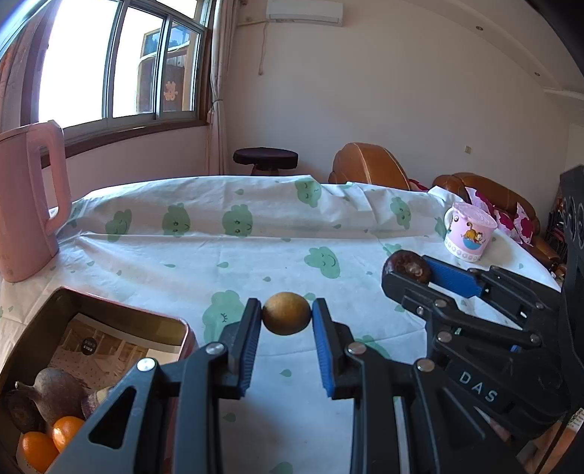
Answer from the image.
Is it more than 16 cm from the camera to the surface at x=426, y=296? no
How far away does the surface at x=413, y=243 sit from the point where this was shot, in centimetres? Close to 35.7 cm.
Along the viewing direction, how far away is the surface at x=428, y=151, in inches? About 83.4 in from the camera.
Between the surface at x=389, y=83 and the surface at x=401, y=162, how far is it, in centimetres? Looks like 89.2 cm.
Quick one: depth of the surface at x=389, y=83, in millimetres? Roughly 1851 mm.
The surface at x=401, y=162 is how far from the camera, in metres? About 2.234 m from the camera.
